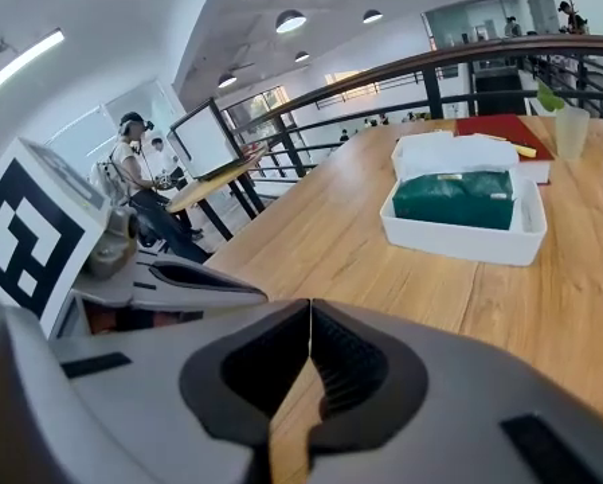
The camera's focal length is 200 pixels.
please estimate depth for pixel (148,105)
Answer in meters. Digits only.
2.665
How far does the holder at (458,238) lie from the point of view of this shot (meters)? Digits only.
0.217
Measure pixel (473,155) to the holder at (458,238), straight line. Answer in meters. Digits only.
0.105
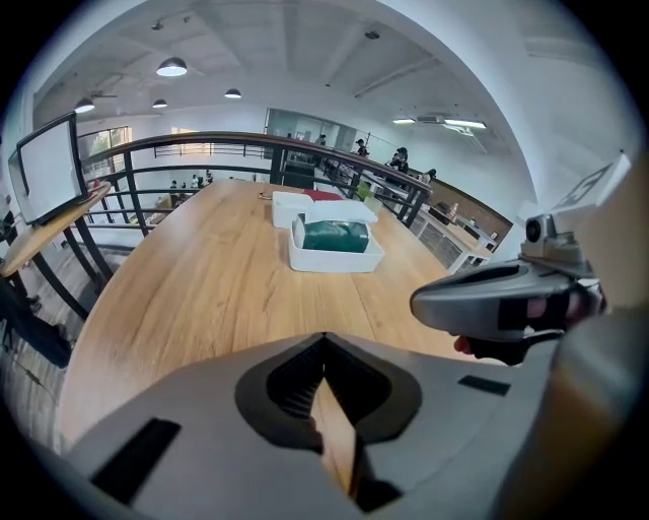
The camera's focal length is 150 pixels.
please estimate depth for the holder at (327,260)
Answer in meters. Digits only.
0.318
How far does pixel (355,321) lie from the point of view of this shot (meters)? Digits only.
0.262
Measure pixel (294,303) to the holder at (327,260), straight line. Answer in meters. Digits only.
0.111
